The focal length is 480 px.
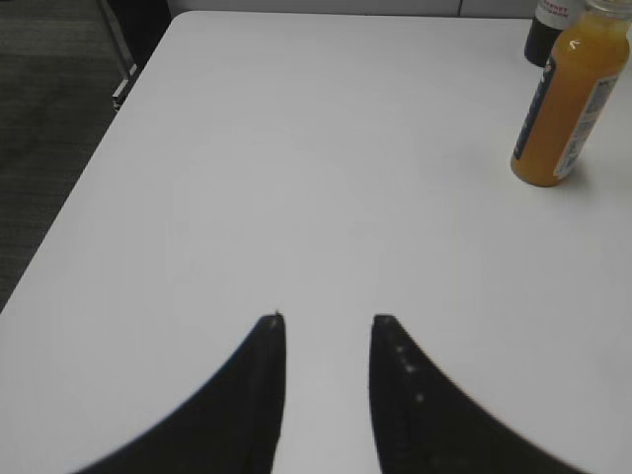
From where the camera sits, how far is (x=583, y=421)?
1.063ft

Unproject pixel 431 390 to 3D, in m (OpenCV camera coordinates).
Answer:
(0.019, 0.029, 0.083)

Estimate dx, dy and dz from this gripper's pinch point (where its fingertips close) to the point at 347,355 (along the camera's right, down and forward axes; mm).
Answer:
(19, 67, 244)

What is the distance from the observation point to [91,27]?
6.631 feet

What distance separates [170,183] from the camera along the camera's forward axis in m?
0.494

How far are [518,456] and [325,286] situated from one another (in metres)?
0.341

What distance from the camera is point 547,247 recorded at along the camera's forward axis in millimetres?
415

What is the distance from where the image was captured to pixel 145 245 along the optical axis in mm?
443

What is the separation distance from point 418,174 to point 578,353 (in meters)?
0.210

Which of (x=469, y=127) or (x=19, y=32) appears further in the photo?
(x=19, y=32)

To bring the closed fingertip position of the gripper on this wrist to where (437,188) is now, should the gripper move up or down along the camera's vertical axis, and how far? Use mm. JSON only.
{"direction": "up", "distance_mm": 66}

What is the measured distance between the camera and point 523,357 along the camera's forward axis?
13.95 inches

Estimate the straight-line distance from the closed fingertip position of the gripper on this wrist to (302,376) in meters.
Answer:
0.249

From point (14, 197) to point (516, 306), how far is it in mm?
1458

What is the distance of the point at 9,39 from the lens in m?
2.004

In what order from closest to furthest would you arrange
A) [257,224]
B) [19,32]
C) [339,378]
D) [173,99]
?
[339,378]
[257,224]
[173,99]
[19,32]

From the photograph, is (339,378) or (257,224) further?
(257,224)

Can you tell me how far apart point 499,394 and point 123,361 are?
10.84 inches

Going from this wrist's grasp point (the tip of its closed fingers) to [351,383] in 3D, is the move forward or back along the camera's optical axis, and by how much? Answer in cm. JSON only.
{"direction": "forward", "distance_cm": 23.0}

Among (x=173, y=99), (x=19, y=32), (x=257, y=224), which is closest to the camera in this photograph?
(x=257, y=224)

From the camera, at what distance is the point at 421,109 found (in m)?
0.546

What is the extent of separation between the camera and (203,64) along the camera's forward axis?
2.072 feet

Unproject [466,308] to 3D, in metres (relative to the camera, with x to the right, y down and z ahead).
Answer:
(0.116, 0.067, 0.383)

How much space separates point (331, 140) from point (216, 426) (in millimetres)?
465

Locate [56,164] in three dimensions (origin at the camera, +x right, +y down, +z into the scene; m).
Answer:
(-0.794, -0.178, 1.481)

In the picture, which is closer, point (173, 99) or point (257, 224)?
point (257, 224)

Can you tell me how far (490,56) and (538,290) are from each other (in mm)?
336
